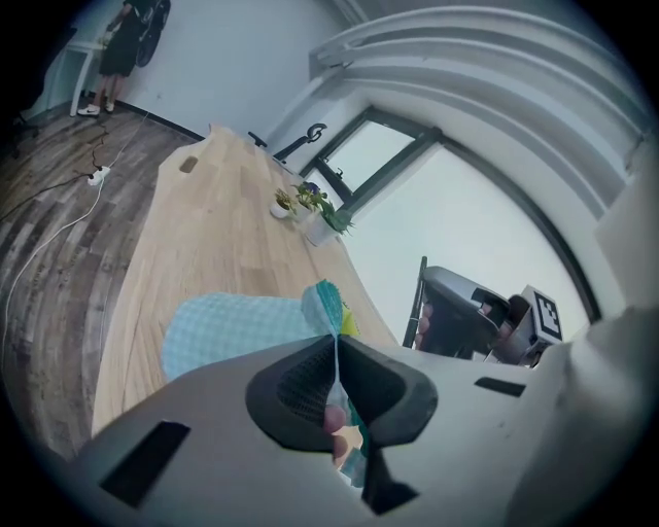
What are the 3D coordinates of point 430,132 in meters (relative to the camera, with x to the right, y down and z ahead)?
(0.738, -0.982, 0.857)

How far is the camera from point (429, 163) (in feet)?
3.09

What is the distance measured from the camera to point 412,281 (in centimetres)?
91.6

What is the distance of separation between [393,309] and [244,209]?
3.172ft

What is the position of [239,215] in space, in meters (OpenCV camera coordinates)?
(-0.235, -0.115, 0.347)

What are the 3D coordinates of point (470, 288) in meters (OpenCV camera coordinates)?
(0.143, 0.029, 0.131)

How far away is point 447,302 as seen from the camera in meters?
0.15

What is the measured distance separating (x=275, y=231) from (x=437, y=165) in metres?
1.22

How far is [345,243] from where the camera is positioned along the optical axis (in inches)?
49.79

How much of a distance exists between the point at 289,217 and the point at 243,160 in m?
0.37

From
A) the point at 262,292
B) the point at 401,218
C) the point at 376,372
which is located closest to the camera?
the point at 376,372

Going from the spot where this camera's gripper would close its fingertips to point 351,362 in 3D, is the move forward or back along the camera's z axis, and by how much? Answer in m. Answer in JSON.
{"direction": "back", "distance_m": 0.020}

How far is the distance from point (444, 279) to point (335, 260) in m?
0.47

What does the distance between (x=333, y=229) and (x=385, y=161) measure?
107.7 cm

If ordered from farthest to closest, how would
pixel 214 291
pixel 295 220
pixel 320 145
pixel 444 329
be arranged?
pixel 320 145 > pixel 295 220 > pixel 214 291 > pixel 444 329

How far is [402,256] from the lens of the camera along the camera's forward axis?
0.98 meters

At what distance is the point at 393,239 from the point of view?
1033 mm

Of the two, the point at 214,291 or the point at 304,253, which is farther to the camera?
the point at 304,253

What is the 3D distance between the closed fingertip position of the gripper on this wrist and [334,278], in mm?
406

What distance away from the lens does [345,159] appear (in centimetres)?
145.8

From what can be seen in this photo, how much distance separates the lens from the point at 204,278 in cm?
20.0

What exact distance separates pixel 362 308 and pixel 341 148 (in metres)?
1.76

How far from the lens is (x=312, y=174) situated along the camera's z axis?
1.69 metres

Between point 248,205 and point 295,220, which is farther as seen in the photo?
point 295,220

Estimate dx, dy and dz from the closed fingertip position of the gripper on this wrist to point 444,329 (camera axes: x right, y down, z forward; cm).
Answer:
(11.5, 2.3, 3.4)

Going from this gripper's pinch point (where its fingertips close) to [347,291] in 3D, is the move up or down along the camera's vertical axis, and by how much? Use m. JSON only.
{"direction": "down", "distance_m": 0.051}

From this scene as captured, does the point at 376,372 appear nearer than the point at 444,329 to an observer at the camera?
Yes
